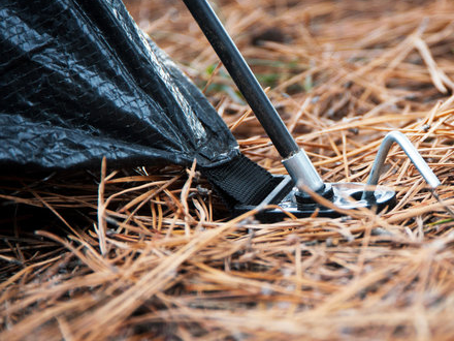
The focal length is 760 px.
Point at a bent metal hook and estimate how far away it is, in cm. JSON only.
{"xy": [409, 153], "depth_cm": 30.8}
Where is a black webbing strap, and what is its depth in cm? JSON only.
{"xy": [241, 181], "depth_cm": 33.7}
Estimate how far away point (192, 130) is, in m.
0.341
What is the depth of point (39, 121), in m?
0.318
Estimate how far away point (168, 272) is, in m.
0.287
